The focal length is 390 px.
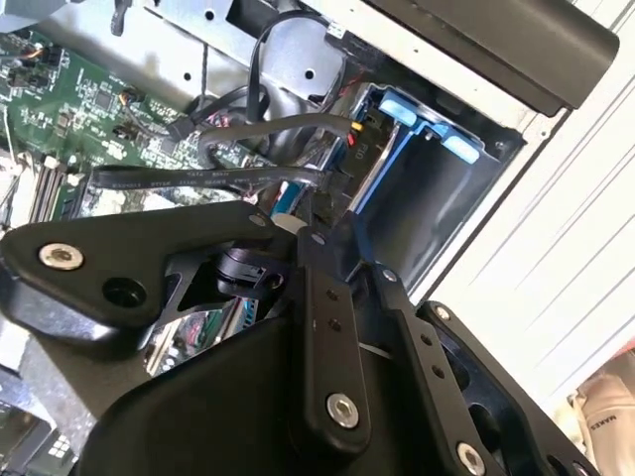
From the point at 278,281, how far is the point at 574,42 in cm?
14.1

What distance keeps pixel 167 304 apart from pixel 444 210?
0.17m

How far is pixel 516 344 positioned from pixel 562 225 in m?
0.13

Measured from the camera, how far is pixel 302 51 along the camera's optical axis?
21.4 centimetres

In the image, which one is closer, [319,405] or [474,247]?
[319,405]

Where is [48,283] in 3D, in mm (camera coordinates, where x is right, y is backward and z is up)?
(-43, -62, -7)

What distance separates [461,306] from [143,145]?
322mm

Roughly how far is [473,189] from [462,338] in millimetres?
106

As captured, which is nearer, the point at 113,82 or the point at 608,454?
the point at 113,82

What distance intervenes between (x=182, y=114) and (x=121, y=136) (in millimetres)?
54

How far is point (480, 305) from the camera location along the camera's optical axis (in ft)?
1.25

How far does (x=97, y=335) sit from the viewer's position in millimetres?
63

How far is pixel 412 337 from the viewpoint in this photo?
0.09 meters

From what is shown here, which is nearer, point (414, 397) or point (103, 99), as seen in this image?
point (414, 397)

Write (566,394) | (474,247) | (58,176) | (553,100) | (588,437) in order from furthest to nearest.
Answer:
(588,437) > (566,394) > (474,247) > (58,176) > (553,100)

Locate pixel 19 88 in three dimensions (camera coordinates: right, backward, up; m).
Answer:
(-0.232, -0.304, 0.116)

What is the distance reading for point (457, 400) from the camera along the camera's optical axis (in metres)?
0.08

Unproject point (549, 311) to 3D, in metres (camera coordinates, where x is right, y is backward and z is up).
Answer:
(0.226, -0.377, -0.072)

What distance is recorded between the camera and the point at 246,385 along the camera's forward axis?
0.224ft

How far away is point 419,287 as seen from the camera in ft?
0.62

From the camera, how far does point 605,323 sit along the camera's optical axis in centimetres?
38.1

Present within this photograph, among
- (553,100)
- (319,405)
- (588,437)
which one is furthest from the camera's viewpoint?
(588,437)

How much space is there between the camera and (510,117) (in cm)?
15.6
